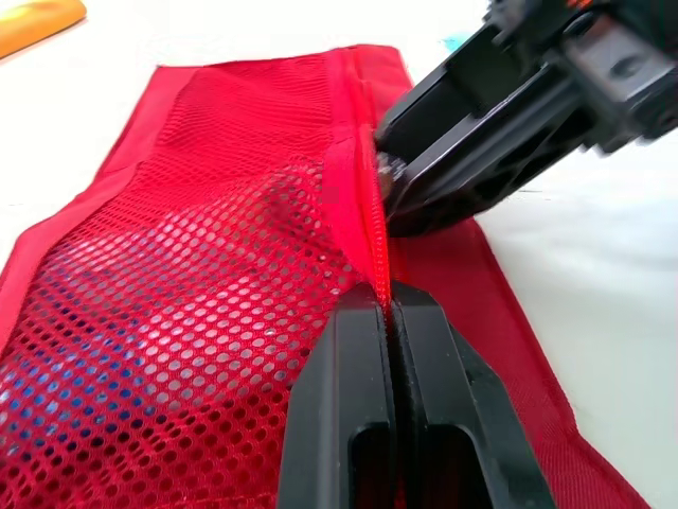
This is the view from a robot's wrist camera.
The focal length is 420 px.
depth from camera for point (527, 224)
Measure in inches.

6.2 in.

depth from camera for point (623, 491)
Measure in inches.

3.7 in.

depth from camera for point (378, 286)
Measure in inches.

3.5 in.

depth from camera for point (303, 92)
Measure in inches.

8.9 in.

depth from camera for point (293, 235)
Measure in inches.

4.9 in.

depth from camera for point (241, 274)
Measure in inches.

4.8 in.

